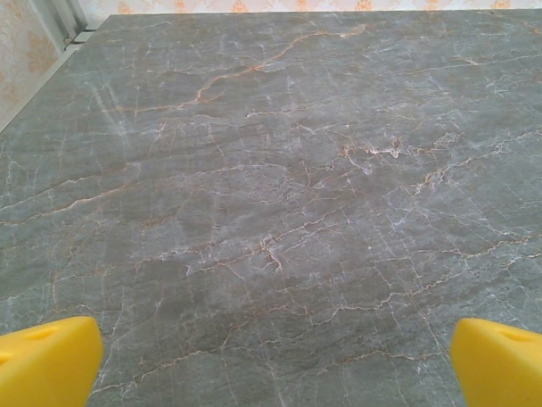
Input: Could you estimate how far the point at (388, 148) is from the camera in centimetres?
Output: 23.6 cm
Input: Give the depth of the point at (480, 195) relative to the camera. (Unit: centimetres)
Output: 20.6 cm
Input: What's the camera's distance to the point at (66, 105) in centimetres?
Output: 29.6 cm
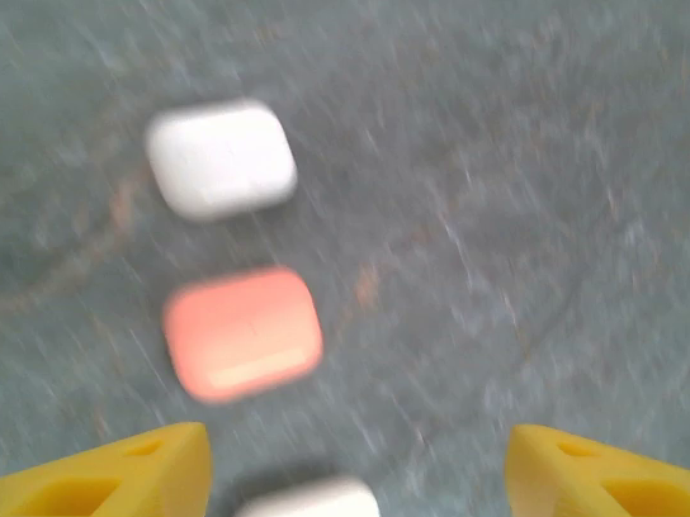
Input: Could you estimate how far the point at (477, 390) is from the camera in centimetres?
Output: 25.0 cm
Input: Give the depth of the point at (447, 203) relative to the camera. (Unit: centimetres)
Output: 27.3 cm
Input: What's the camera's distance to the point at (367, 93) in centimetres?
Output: 27.1 cm
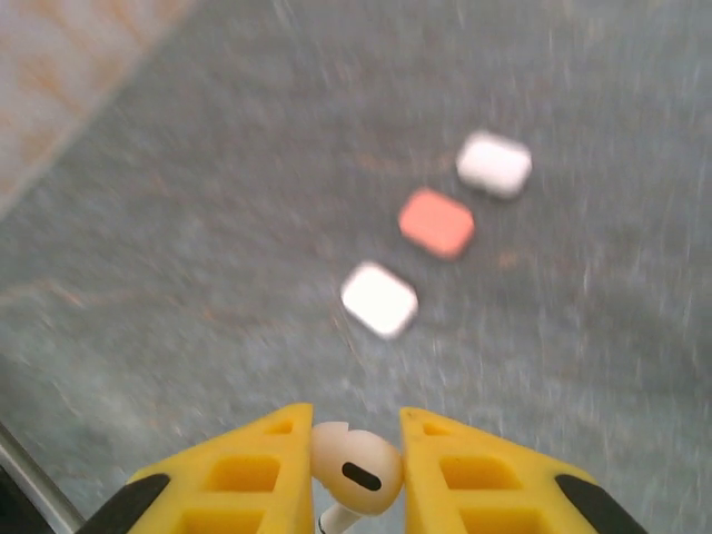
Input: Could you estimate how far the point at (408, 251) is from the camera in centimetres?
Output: 38.0 cm
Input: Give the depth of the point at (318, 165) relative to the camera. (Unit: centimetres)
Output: 44.0 cm
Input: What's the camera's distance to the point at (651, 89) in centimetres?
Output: 39.0 cm
